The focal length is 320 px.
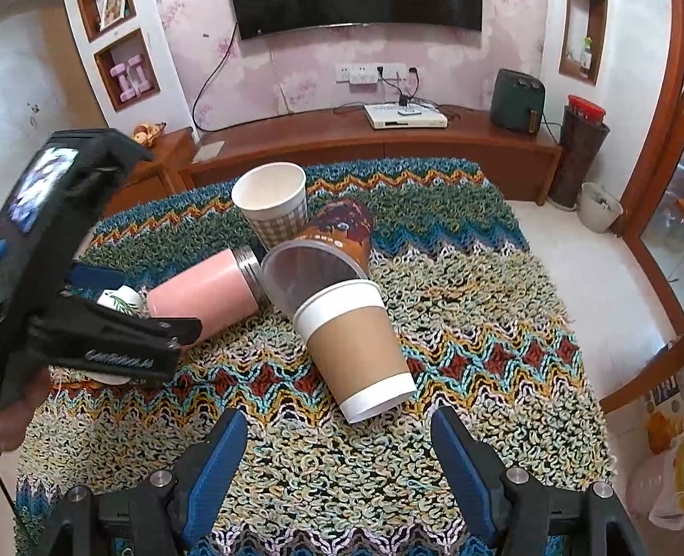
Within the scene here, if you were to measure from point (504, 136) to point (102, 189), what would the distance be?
1493 millimetres

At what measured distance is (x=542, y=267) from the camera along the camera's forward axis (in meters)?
0.302

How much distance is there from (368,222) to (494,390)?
186 millimetres

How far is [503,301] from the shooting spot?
276 mm

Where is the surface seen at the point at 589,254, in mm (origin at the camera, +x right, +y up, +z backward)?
(1183, 170, -1191)

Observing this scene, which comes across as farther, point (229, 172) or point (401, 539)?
point (229, 172)

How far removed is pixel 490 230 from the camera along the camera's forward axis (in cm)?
34.5

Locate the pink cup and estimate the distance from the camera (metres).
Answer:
[207,297], 0.246 metres

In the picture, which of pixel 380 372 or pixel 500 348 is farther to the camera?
pixel 500 348

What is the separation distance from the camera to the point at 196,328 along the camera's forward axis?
0.198m

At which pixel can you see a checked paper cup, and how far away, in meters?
(274, 207), 0.268 meters

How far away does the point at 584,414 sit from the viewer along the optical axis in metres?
0.194

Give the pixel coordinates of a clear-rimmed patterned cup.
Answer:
(320, 264)

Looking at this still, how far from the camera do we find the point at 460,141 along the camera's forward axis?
1.185 m

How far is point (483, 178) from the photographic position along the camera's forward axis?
422mm

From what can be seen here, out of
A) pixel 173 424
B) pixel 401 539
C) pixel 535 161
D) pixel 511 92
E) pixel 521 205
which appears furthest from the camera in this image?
pixel 521 205

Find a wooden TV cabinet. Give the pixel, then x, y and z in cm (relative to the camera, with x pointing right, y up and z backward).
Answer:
(361,140), at (7.8, 55.0, -118.3)

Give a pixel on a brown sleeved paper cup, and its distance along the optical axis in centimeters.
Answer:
[356, 346], 19.7 centimeters

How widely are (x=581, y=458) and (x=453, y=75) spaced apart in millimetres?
1664

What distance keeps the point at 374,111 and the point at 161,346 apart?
4.560ft

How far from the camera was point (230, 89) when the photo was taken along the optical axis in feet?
4.275

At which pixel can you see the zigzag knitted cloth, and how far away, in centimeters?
(439, 284), 29.5 centimeters

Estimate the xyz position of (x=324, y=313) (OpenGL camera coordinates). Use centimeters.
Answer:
(-1.1, -2.3, -20.7)
